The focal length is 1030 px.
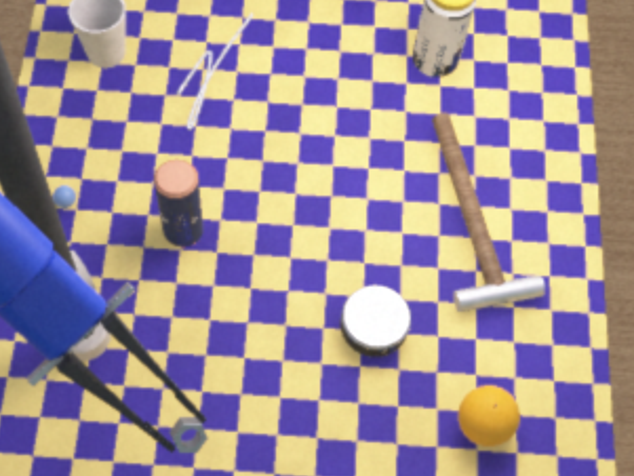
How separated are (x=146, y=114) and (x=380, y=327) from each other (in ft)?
1.48

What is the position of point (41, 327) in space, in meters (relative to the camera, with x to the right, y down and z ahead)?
(-0.201, 0.065, 0.737)

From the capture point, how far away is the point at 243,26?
1.49 m

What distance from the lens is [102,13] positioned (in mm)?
1435

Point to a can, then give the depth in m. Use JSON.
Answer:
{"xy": [375, 321], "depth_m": 1.251}

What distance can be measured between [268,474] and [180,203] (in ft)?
1.11

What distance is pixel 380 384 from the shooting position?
1250 millimetres

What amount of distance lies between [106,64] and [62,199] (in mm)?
230

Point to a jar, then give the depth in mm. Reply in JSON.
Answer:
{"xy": [445, 22], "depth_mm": 1362}

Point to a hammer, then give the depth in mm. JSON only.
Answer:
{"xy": [479, 234], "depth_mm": 1326}

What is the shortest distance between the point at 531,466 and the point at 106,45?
2.561 feet

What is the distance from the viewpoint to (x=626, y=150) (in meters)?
2.49

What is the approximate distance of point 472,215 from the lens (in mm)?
1339

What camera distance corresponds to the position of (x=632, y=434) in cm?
215.4

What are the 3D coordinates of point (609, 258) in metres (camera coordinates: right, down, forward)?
(0.660, 0.047, 2.349)

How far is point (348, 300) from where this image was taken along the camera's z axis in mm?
1264

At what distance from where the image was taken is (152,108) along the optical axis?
4.669ft
